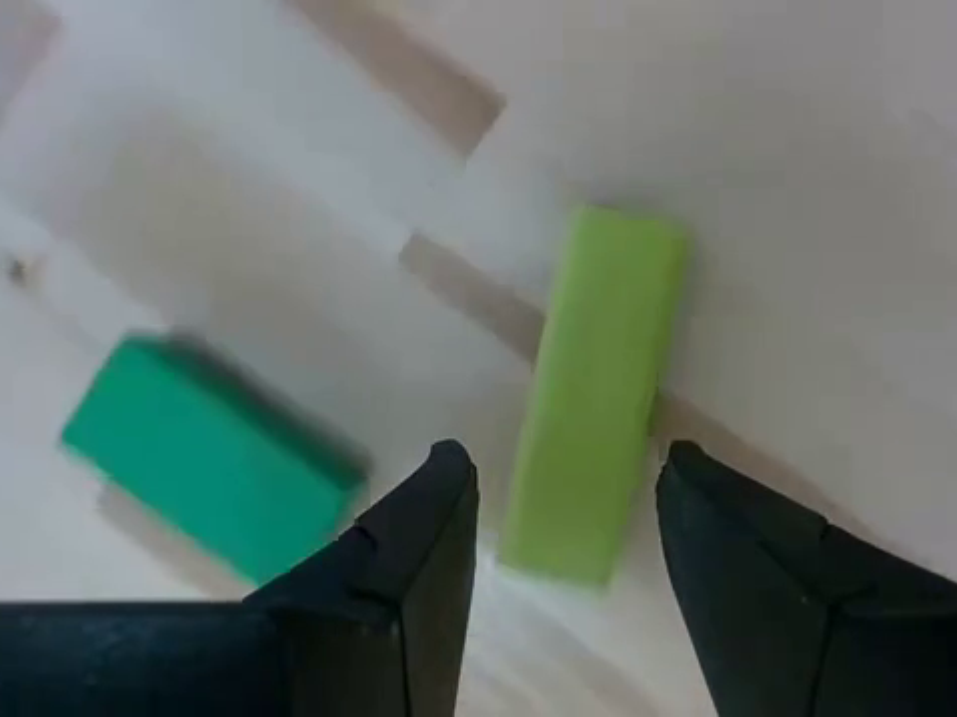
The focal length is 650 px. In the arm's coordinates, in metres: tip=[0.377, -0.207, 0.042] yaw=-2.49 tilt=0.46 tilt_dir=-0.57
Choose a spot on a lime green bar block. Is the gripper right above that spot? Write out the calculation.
Lime green bar block: at (607, 329)
Where the gripper would land: (573, 466)
Error right in the image ≈ 0.008 m
Error up in the image ≈ 0.027 m
Image right, in the arm's axes = (cos(yaw), sin(yaw)) = (cos(-2.49), sin(-2.49)) = (-0.795, -0.606)
Image up, in the arm's axes = (-sin(yaw), cos(yaw)) = (0.606, -0.795)
Move = error right × image right + error up × image up = 0.008 × (-0.795, -0.606) + 0.027 × (0.606, -0.795) = (0.010, -0.026) m
New position = tip + move = (0.377, -0.207) + (0.010, -0.026) = (0.387, -0.233) m
Distance to move = √(0.010² + (-0.026)²) = 0.028 m
Lined up (within 0.02 m)? 0.028 ≥ 0.02, so no
